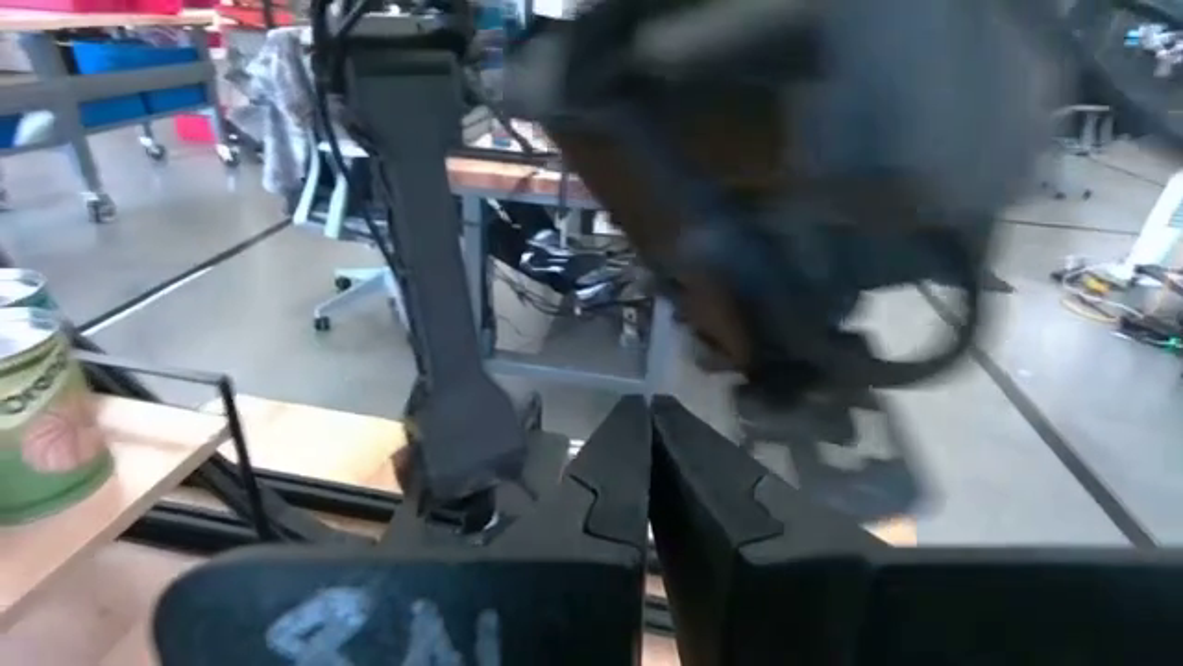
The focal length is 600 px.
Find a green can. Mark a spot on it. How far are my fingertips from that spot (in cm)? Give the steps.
Where the fingertips would meet: pixel (646, 430), depth ≈ 10.9 cm
Green can: pixel (56, 454), depth ≈ 33.3 cm
Ahead = object depth − fingertip depth = 33.3 − 10.9 = 22.4 cm
Right of the fingertips ≈ -31.2 cm
Down from the fingertips ≈ 5.2 cm
Total distance = √(ahead² + right² + down²) = √(22.4² + (-31.2)² + 5.2²) = 38.8 cm
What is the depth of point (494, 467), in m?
0.424
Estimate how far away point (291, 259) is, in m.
3.082
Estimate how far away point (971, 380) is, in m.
2.531
